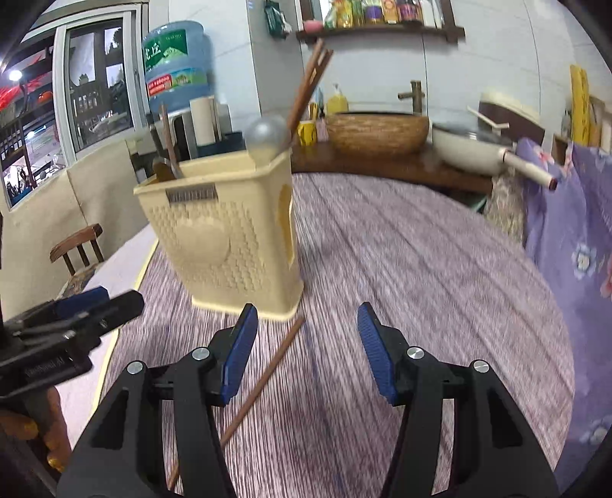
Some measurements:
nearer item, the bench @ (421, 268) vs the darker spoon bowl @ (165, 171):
The darker spoon bowl.
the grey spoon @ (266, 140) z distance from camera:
7 inches.
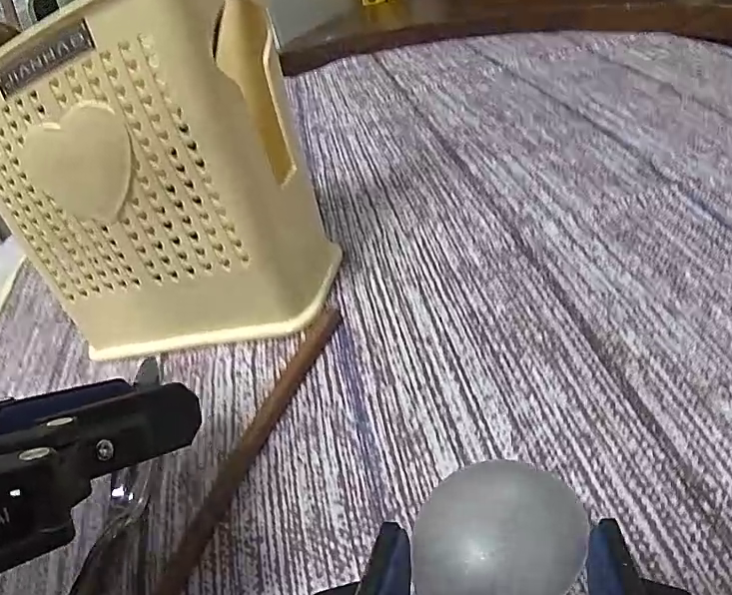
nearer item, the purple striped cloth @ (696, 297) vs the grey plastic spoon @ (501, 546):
The grey plastic spoon.
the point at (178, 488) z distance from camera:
8 inches.
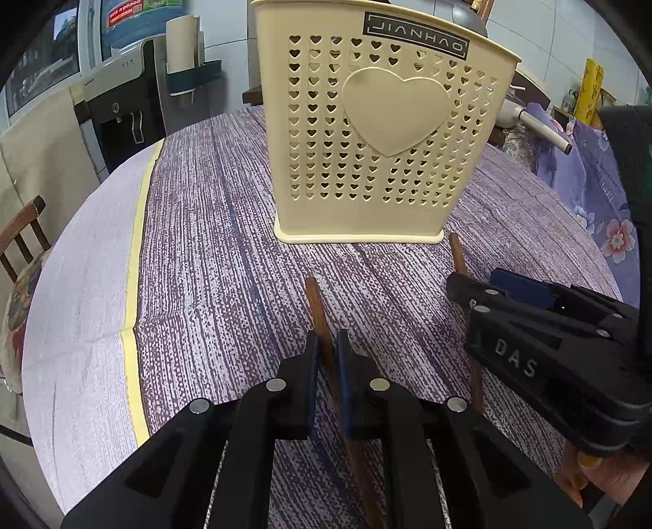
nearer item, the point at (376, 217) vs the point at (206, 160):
The point at (376, 217).
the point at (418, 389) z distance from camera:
4 inches.
